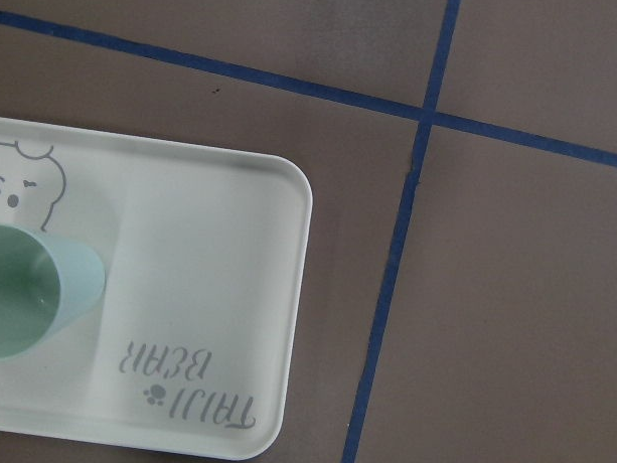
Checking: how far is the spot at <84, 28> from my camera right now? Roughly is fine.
35 cm from the camera.
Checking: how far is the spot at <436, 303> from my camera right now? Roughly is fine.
35 cm from the camera.
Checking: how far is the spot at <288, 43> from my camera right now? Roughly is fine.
35 cm from the camera.
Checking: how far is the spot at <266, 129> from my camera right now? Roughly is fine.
35 cm from the camera.
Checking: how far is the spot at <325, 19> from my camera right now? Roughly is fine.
35 cm from the camera.
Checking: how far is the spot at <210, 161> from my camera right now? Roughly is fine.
35 cm from the camera.
